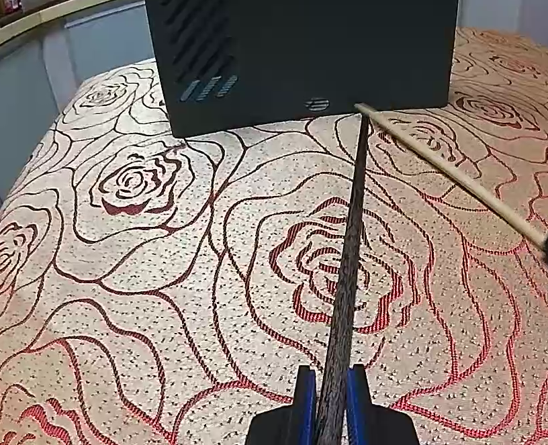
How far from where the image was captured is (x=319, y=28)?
0.821ft

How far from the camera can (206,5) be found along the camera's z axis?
234 millimetres

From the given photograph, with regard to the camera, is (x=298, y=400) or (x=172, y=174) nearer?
(x=298, y=400)

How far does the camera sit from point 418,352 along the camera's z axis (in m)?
0.131

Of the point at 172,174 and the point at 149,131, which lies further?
the point at 149,131

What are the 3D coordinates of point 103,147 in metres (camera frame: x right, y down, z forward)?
(-0.131, -0.060, 0.298)

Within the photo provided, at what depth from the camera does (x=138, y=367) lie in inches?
5.51

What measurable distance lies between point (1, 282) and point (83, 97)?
0.306 metres

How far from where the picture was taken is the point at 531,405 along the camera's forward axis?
10.7cm

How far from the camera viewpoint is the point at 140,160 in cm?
27.0

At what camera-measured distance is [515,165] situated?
223 mm

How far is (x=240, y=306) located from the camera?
15.8 cm

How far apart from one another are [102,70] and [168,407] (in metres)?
1.139

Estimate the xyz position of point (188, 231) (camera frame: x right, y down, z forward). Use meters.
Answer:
(-0.042, 0.004, 0.201)

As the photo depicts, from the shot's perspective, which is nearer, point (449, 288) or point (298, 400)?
point (298, 400)

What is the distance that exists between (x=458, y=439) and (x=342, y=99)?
0.239 meters

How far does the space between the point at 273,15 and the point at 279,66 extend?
0.121 ft

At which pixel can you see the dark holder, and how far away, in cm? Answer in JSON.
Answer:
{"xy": [306, 42], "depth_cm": 25.6}
